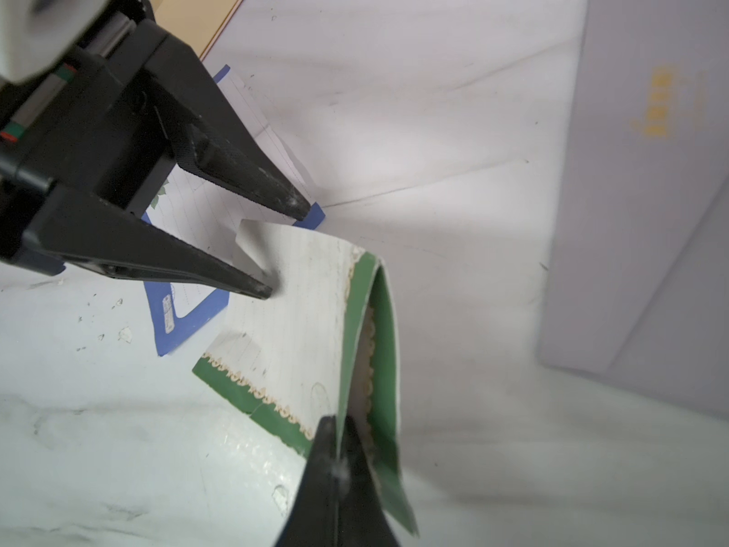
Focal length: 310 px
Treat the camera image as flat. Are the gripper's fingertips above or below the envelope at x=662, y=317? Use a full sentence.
In the camera image, the gripper's fingertips are below the envelope at x=662, y=317.

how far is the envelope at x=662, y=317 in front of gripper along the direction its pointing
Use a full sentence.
The remaining forward travel before the fingers are even with the envelope at x=662, y=317 is 27 mm.

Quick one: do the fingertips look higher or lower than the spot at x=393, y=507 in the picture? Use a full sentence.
The fingertips are higher in the picture.

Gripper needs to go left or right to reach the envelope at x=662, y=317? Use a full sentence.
Relative to the end effector, the envelope at x=662, y=317 falls on the right.

